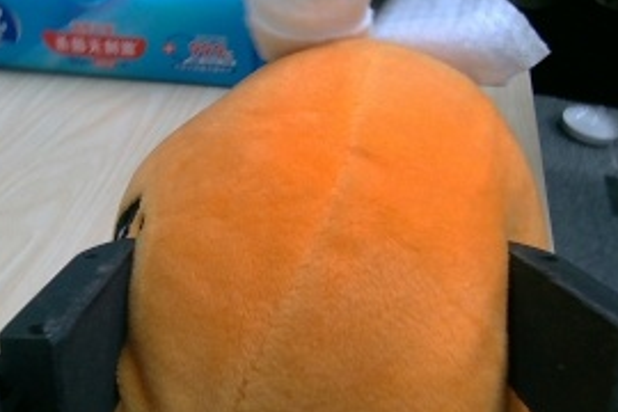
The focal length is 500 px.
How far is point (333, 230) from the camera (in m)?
0.076
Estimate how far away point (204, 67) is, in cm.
30.1
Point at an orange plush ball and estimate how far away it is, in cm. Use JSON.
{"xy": [333, 280], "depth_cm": 7.3}
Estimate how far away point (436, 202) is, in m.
0.081
